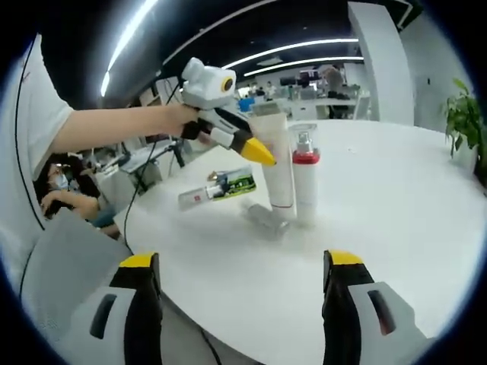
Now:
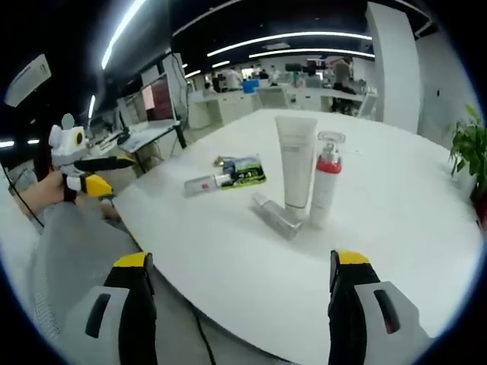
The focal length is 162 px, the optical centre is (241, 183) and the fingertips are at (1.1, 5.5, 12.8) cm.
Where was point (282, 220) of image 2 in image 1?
[267, 221]
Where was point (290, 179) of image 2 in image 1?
[272, 179]
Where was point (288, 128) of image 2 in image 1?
[261, 126]
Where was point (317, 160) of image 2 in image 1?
[293, 154]
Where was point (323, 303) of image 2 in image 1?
[316, 303]
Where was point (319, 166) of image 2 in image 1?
[295, 160]
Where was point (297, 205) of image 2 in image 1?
[283, 205]
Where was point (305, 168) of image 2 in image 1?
[283, 165]
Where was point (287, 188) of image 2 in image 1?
[270, 188]
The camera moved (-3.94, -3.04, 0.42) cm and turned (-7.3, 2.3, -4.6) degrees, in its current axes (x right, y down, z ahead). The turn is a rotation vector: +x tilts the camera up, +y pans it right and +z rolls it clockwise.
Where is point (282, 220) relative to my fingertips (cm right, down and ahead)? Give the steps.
Match in image 1: (267, 221)
Lens distortion: small
Without the rotation = (267, 221) rotated by (7.3, -2.3, 4.6) degrees = (258, 201)
Parallax in x = 258 - 282 = -24 px
Pixels from centre = 258 - 241 = 17 px
Depth = (focal length * move right - pixels from centre * move ahead) / parallax = (162 * (-3.94) - 17 * 0.42) / (-24) = (-638.28 - 7.14) / (-24) = -645.42 / (-24) = 26.9 cm
Right of the camera: about 7.1 cm
Down from the camera: about 6.6 cm
From the fingertips = (right, down, depth) - fingertips = (7.1, 6.6, 26.9) - (1.1, 5.5, 12.8) = (6.0, 1.1, 14.1) cm
Between the fingers? no
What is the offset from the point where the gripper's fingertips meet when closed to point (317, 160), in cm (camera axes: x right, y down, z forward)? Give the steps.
Match in image 1: (293, 154)
Lens distortion: too large to triangulate
Depth by eye: about 21.2 cm
Right of the camera: about 11.0 cm
Down from the camera: about -3.2 cm
From the fingertips = (right, down, depth) - fingertips = (11.0, -3.2, 21.2) - (1.1, 5.5, 12.8) = (9.9, -8.7, 8.4) cm
Between the fingers? no
